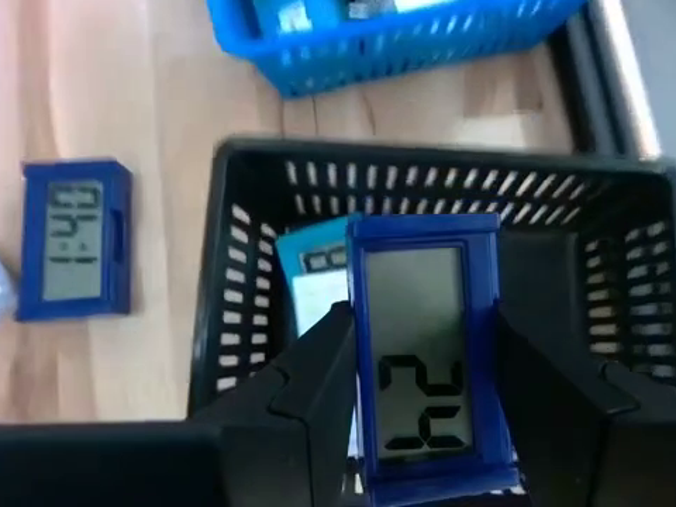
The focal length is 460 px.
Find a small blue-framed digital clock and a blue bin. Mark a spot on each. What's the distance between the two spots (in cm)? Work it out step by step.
Small blue-framed digital clock: pixel (75, 248), depth ≈ 17.5 cm
Blue bin: pixel (316, 61), depth ≈ 17.0 cm
Difference across the image ≈ 11.7 cm
Depth difference = 17.5 - 17.0 = 0.5 cm
Distance = sqrt(difference across the image^2 + depth difference^2) = sqrt(11.7^2 + 0.5^2) = 11.7 cm
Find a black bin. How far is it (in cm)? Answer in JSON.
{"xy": [592, 238], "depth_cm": 19.2}
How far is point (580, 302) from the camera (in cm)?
19.5
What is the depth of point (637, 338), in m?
0.170
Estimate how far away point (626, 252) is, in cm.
17.4
